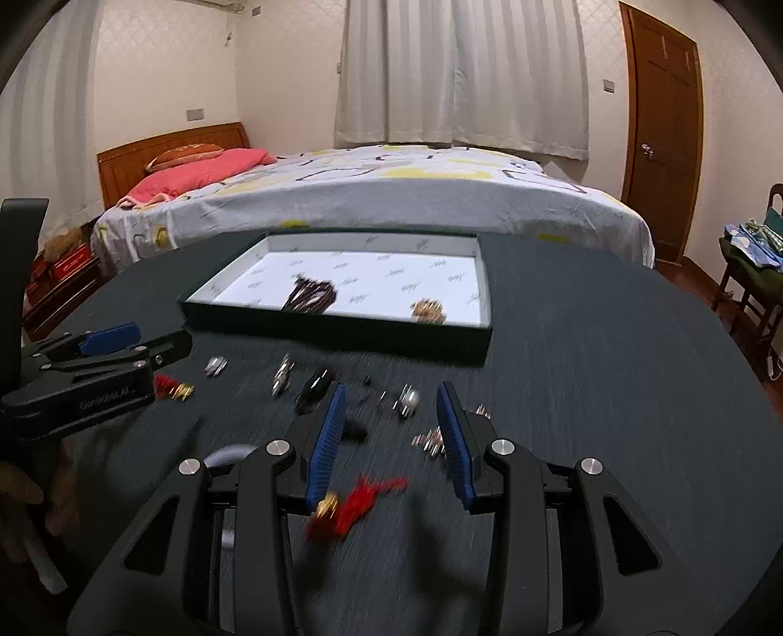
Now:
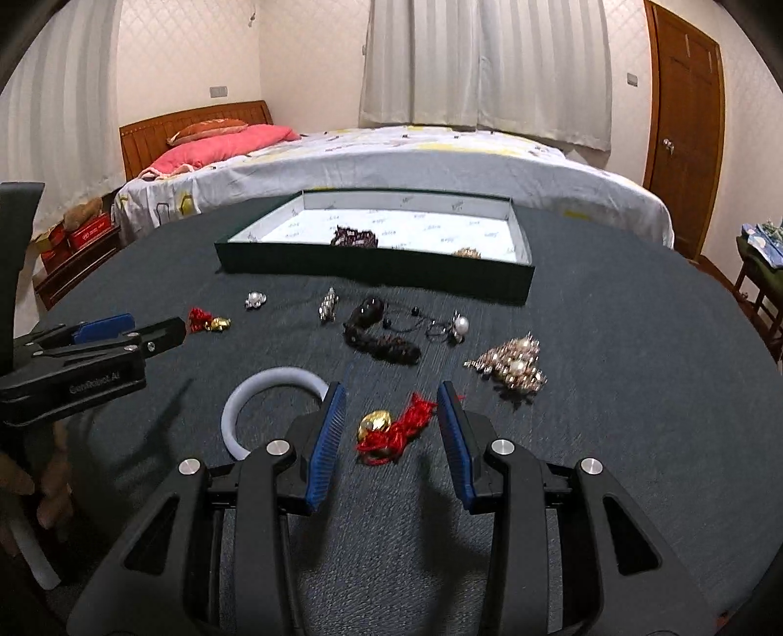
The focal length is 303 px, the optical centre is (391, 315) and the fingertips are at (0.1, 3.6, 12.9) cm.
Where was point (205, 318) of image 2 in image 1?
[170, 385]
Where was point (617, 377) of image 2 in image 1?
[581, 440]
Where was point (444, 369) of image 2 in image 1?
[392, 447]
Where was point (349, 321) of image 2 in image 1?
[301, 395]
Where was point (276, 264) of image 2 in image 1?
[236, 324]
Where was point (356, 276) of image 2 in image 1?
[311, 339]
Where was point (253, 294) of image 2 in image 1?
[213, 359]
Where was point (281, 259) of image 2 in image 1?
[240, 319]
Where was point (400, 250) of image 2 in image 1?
[353, 317]
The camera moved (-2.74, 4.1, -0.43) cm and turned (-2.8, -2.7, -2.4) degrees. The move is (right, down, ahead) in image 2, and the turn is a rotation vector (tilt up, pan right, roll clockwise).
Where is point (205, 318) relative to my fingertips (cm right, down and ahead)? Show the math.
Same point in image 1: (170, 385)
Lens distortion: too large to triangulate
Estimated depth: about 22.4 cm
Right of the camera: about -16.0 cm
Down from the camera: about 0.2 cm
Offset = (right, down, depth) - fingertips = (-16.0, 0.2, 22.4) - (0.1, 3.6, 12.9) = (-16.1, -3.4, 9.5) cm
Would the fingertips close on that exact spot? no
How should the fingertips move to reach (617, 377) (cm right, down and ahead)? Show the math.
Same point in image 1: (581, 440)
Lens distortion: too large to triangulate
Estimated depth: about 16.7 cm
Right of the camera: about 16.0 cm
Down from the camera: about 4.4 cm
Offset = (right, down, depth) - fingertips = (16.0, 4.4, 16.7) - (0.1, 3.6, 12.9) = (15.9, 0.8, 3.8) cm
Would the fingertips close on that exact spot? no
